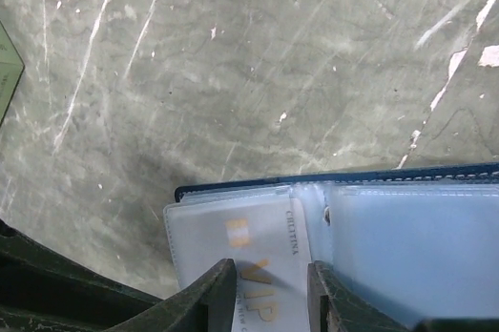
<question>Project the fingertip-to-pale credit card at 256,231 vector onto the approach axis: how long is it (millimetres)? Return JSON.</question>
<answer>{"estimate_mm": 12}</answer>
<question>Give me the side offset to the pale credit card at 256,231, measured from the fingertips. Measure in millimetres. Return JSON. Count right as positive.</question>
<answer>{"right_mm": -9}</answer>
